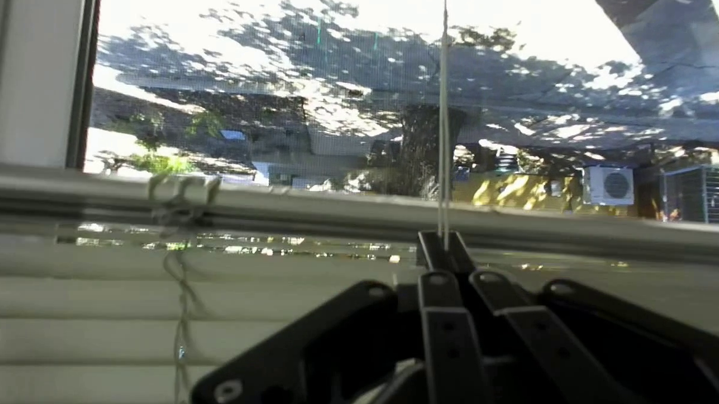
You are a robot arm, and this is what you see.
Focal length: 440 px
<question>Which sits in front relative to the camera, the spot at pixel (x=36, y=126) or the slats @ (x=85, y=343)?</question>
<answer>That's the slats @ (x=85, y=343).</answer>
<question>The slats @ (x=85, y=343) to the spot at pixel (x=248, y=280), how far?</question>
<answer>I'd say 7.2 cm.</answer>
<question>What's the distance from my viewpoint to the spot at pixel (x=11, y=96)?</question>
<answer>21.7 cm, roughly.</answer>
